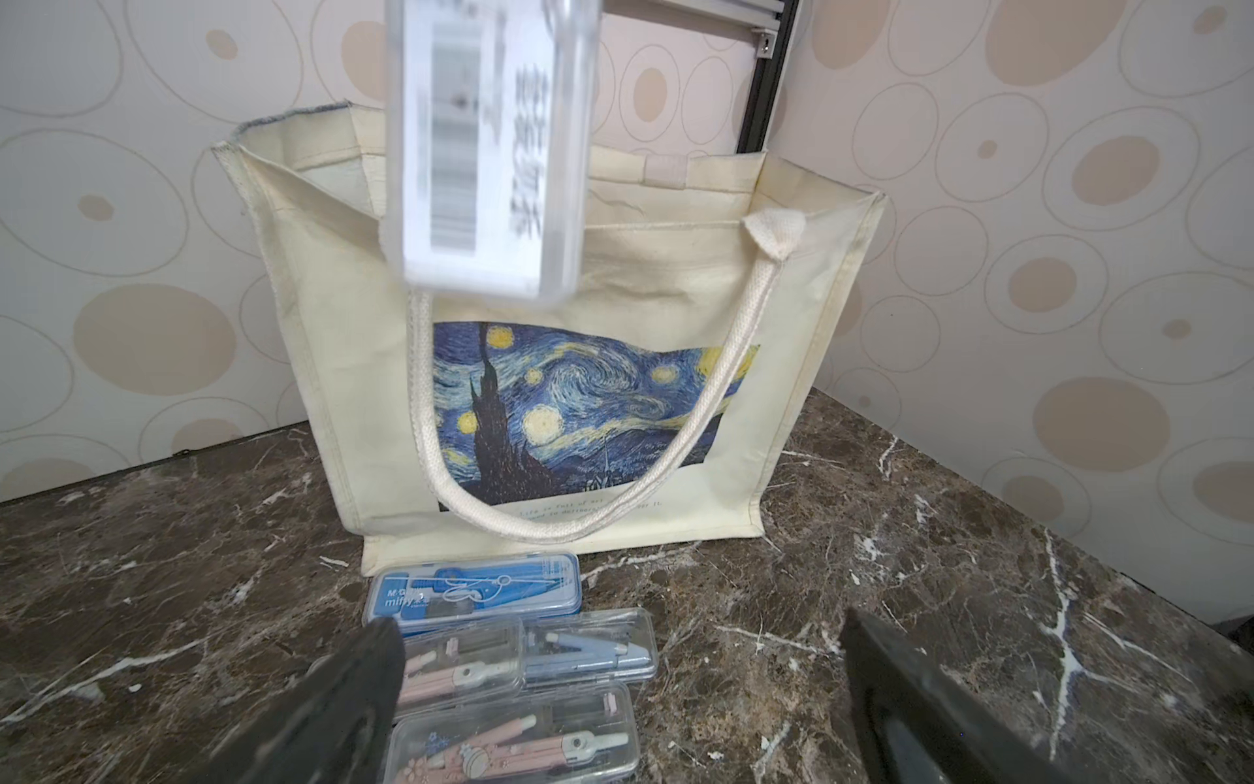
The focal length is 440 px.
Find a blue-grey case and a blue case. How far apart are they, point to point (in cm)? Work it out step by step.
Blue-grey case: pixel (590, 653), depth ≈ 31.8 cm
Blue case: pixel (476, 590), depth ≈ 34.3 cm
Gap across the image ≈ 9.6 cm
Depth gap = 34.3 − 31.8 = 2.5 cm
Total distance = √(gap across the image² + depth gap²) = √(9.6² + 2.5²) = 9.9 cm
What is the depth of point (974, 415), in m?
0.58
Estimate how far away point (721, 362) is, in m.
0.24
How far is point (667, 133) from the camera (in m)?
0.64
